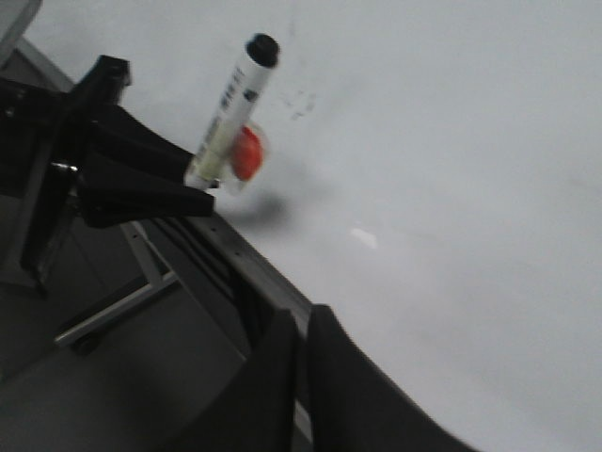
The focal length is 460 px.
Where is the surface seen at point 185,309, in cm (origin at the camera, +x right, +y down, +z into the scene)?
(-34.5, 27.0, 133.9)

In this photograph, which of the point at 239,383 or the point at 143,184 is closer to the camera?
the point at 239,383

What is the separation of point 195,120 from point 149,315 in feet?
3.58

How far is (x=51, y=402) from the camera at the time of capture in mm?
1200

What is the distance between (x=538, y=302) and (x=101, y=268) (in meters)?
1.19

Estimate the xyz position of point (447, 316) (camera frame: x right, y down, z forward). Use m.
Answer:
(0.070, 0.049, 0.226)

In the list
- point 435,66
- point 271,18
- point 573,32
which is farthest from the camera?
point 271,18

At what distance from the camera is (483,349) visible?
21.4 centimetres

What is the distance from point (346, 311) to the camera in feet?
0.86

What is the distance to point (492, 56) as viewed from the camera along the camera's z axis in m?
0.23

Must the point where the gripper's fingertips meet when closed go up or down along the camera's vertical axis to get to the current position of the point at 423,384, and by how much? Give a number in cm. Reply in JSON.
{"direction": "down", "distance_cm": 5.1}

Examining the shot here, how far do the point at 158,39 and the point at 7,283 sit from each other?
0.29 meters

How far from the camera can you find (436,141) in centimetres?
24.4

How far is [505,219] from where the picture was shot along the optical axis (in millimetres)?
217

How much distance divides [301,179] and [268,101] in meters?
0.07

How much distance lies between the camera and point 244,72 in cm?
18.0

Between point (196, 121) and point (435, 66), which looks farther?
point (196, 121)

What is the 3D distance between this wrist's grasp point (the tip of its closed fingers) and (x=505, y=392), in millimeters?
133

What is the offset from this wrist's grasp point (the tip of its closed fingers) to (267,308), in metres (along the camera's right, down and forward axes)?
(-0.024, 0.027, 0.177)

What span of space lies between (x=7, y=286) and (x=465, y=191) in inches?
8.85

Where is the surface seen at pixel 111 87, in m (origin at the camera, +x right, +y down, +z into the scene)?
(-0.114, -0.076, 0.274)

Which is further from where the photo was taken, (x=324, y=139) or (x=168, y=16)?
(x=168, y=16)

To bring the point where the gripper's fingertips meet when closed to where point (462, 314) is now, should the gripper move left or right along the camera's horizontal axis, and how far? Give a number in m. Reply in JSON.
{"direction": "right", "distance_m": 0.075}

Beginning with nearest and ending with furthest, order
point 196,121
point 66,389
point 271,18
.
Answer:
1. point 271,18
2. point 196,121
3. point 66,389

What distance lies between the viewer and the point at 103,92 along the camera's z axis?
267 mm

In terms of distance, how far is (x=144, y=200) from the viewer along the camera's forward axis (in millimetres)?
243

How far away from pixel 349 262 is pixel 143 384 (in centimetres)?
111.0
